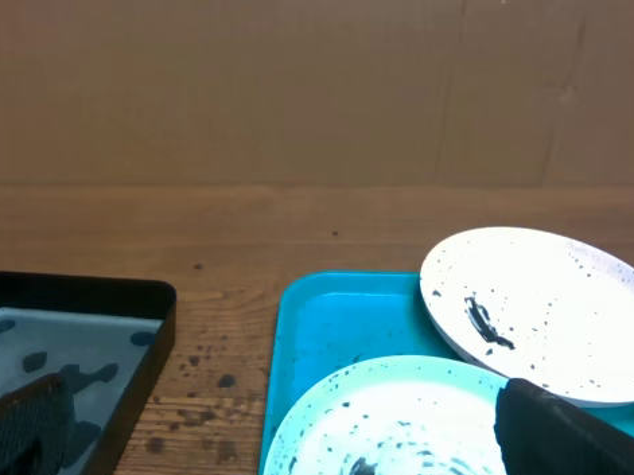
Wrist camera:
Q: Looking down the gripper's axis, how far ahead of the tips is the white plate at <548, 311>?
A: 21.8cm or so.
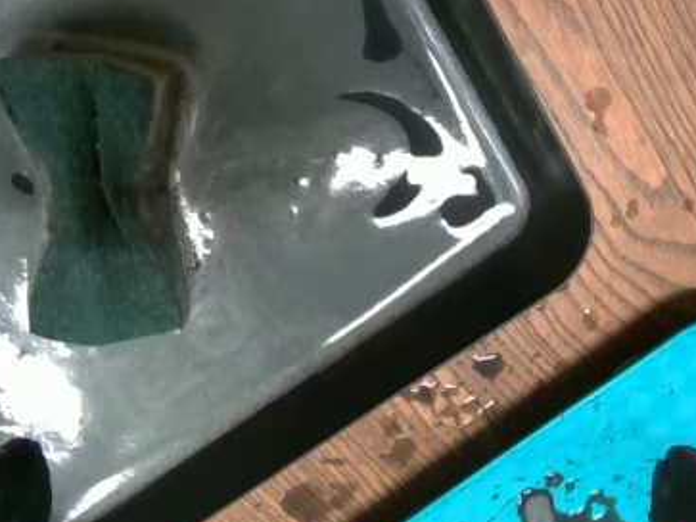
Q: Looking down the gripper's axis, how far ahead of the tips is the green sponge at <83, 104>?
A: 10.8cm or so.
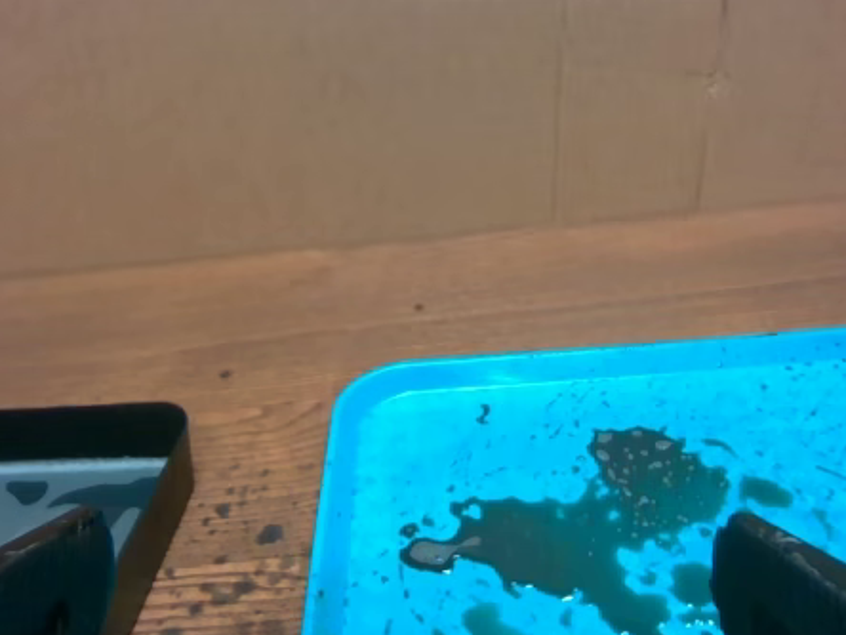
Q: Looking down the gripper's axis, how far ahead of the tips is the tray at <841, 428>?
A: 20.5cm or so.
